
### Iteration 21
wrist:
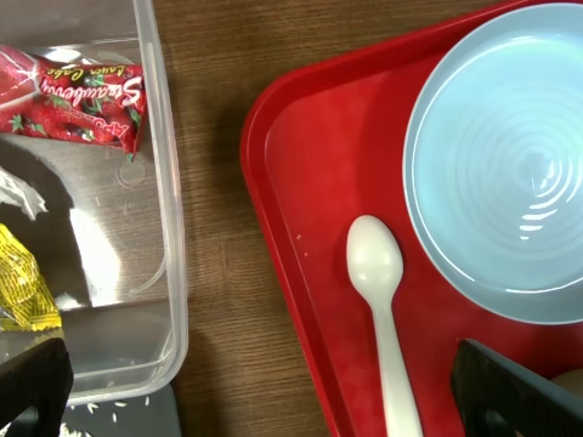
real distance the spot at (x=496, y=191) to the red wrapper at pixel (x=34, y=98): 27.3 cm

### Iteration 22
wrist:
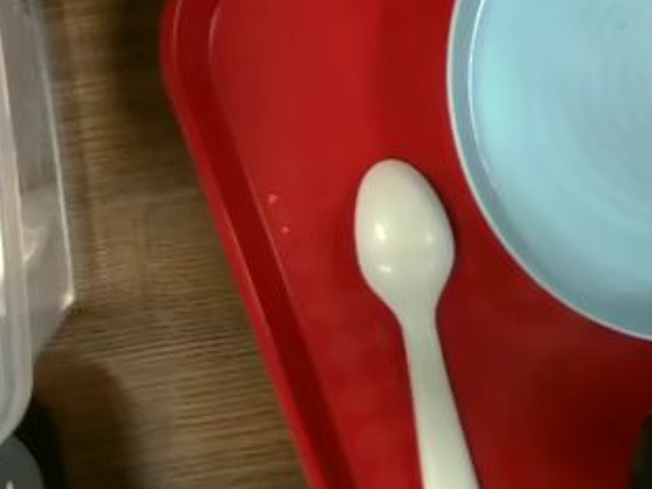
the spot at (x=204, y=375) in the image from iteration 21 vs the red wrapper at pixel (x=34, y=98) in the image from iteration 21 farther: the spot at (x=204, y=375) in the image from iteration 21
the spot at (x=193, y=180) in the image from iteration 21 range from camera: 23.8 cm

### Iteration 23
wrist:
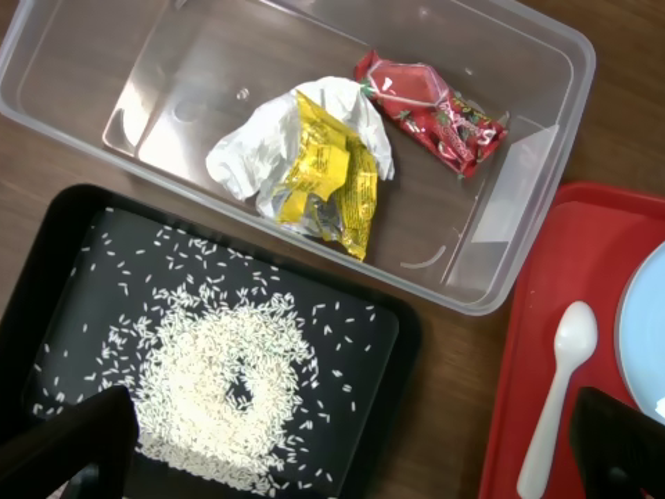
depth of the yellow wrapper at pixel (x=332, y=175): 30.4 cm

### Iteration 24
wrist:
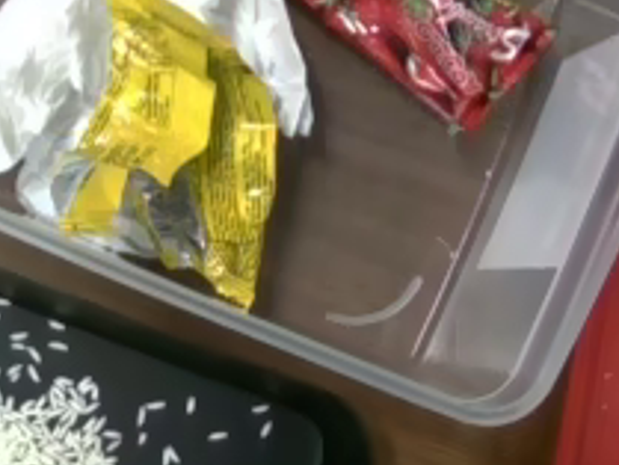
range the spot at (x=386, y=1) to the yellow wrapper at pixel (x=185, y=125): 9.1 cm
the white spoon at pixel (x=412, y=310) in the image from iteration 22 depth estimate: 24.2 cm
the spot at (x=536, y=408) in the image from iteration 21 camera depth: 7.0 cm
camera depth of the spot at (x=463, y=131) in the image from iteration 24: 37.0 cm
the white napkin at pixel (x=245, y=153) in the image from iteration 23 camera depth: 32.2 cm
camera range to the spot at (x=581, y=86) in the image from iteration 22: 24.1 cm
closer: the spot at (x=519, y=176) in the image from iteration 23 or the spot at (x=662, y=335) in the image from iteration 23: the spot at (x=519, y=176) in the image from iteration 23
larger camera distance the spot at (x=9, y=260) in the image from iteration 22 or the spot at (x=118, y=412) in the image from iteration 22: the spot at (x=118, y=412) in the image from iteration 22
